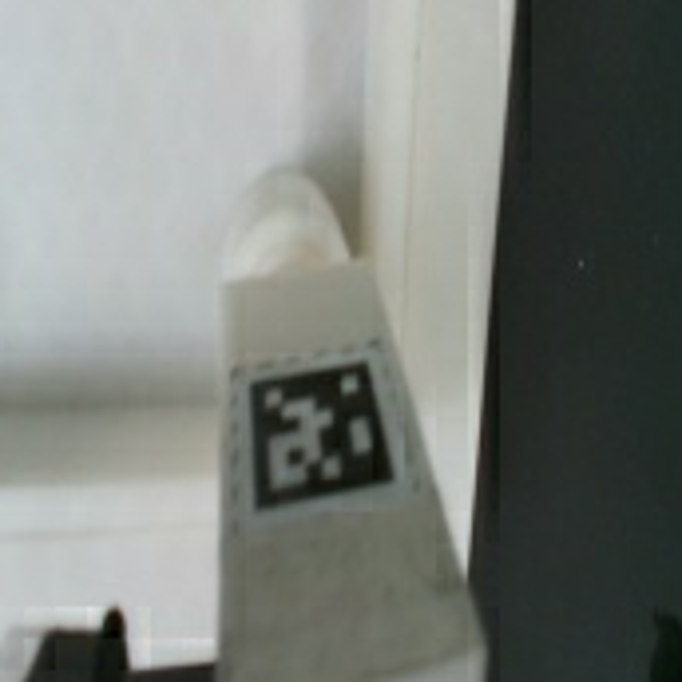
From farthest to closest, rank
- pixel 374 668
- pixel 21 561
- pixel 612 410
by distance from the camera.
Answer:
pixel 612 410 > pixel 21 561 > pixel 374 668

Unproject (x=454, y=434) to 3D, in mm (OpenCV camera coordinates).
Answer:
(28, 13, 153)

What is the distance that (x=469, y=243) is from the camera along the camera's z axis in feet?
0.475

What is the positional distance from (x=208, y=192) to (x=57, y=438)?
1.97 inches

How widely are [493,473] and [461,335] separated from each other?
50 mm

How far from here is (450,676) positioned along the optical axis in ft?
0.235

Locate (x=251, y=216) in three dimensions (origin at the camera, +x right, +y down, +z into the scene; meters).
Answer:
(-0.021, -0.016, 0.145)

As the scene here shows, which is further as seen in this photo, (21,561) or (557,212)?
(557,212)

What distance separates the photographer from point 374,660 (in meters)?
0.072

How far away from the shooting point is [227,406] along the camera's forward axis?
0.102 m

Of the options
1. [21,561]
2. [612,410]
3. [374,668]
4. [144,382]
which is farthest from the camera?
[612,410]

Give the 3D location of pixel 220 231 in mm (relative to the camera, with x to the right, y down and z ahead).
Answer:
(-31, -16, 163)

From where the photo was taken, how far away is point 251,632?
2.95 inches

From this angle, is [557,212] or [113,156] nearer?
[113,156]

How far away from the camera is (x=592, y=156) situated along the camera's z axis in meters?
0.176

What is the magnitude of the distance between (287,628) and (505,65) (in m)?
0.093

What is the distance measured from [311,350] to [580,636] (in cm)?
13.7

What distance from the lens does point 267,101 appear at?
0.158 metres

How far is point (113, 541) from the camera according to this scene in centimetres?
14.6

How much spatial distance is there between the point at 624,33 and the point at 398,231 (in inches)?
3.06

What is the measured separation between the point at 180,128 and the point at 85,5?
0.026 m

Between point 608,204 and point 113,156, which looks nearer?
point 113,156

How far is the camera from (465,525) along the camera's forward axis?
0.520 feet
